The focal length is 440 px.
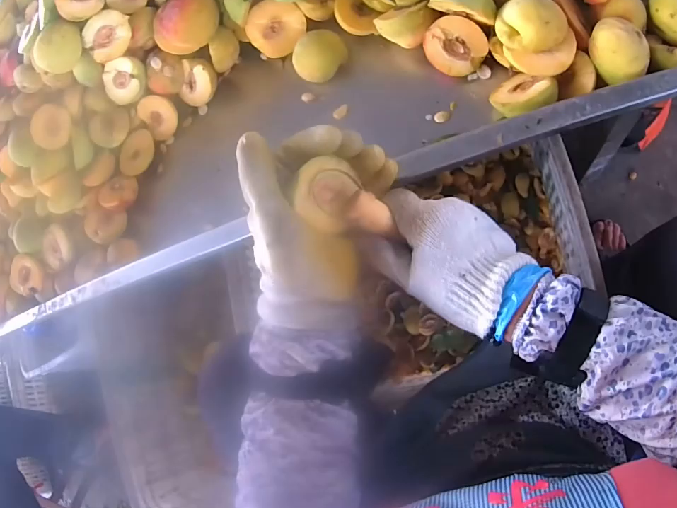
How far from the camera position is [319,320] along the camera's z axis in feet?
0.95

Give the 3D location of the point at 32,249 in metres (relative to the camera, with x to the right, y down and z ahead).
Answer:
(-0.451, -0.003, 0.524)

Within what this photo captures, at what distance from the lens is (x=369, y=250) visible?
30.5 centimetres

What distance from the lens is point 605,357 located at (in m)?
0.23

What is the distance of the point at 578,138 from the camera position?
1.919ft

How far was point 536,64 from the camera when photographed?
0.30 m

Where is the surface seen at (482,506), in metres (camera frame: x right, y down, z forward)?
(0.086, 0.154, 0.222)

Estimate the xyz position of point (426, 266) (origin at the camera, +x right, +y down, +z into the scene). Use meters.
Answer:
(0.058, 0.009, 0.284)

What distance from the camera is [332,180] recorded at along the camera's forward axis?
30.2cm

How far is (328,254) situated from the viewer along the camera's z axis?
0.29 metres

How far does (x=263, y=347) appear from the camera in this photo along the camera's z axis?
0.29m

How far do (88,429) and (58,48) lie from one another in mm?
1019

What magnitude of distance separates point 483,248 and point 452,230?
0.02 meters

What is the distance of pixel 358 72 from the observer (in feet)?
1.38
